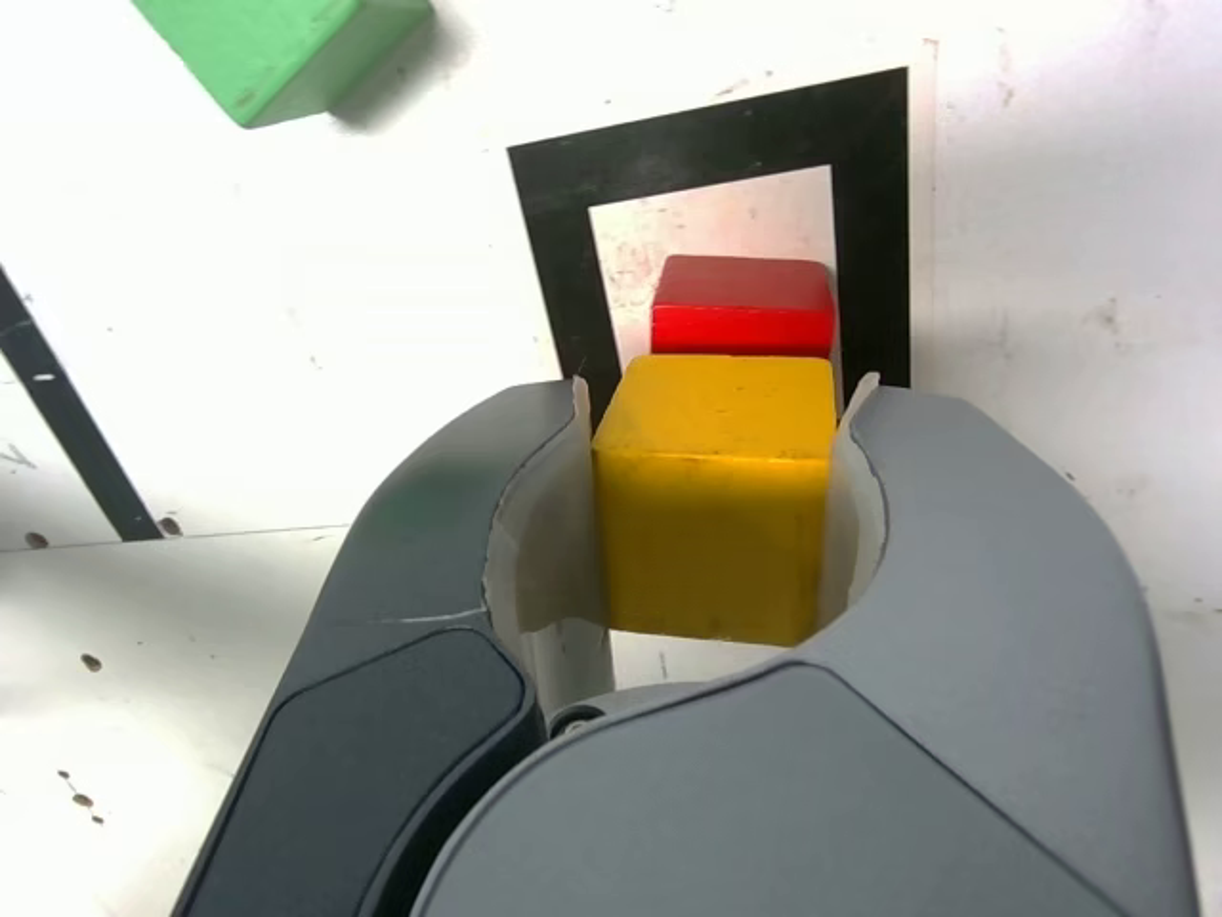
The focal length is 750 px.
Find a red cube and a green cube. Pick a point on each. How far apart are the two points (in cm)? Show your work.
Red cube: pixel (739, 306), depth: about 16.4 cm
Green cube: pixel (273, 58), depth: about 15.1 cm
Difference across the image: about 10.9 cm
Depth difference = 16.4 - 15.1 = 1.3 cm
Distance = sqrt(difference across the image^2 + depth difference^2) = sqrt(10.9^2 + 1.3^2) = 11.0 cm
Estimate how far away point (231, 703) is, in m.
0.33
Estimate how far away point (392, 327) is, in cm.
22.2
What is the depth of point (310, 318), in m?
0.23
